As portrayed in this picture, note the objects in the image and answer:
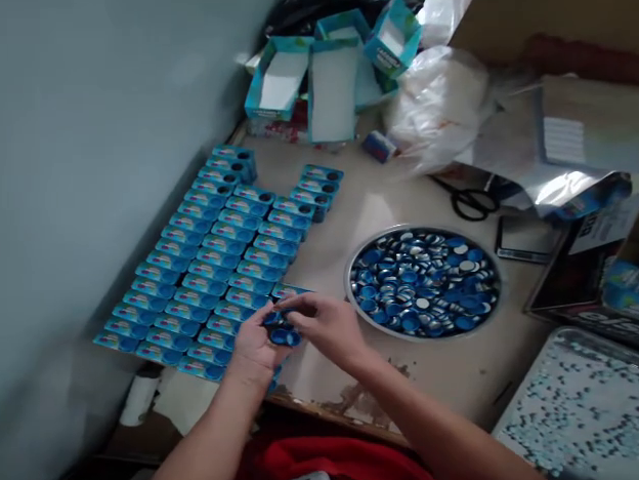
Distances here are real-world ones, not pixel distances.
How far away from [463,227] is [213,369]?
647mm

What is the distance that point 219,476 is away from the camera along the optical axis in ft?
0.89

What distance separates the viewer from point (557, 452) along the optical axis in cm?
58.8

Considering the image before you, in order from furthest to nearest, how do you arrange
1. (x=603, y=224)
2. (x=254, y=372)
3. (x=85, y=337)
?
(x=603, y=224), (x=85, y=337), (x=254, y=372)

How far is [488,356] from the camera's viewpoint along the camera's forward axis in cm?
65.4

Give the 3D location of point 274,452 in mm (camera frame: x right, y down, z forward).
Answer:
(-75, 484, 487)

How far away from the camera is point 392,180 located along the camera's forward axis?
790 mm

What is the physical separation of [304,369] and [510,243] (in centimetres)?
55.3

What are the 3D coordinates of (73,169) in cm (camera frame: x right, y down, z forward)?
(-68.4, -25.8, 88.7)

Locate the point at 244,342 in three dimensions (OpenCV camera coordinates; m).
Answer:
(-0.100, 0.182, 0.407)

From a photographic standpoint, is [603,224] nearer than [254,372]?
No

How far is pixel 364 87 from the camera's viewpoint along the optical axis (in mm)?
711

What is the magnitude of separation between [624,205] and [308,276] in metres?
0.60

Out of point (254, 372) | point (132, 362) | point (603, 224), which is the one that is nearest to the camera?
point (254, 372)

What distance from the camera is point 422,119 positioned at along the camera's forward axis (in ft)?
2.58

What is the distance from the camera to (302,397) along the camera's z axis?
57.3 cm

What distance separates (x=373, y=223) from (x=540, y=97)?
446 mm

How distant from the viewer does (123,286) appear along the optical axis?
0.55m

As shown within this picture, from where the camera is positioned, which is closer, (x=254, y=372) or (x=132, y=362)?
(x=254, y=372)

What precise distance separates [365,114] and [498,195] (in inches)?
15.17

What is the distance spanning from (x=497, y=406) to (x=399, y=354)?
8.59 inches

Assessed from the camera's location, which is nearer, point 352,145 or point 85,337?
point 85,337

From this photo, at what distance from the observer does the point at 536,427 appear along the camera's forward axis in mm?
604
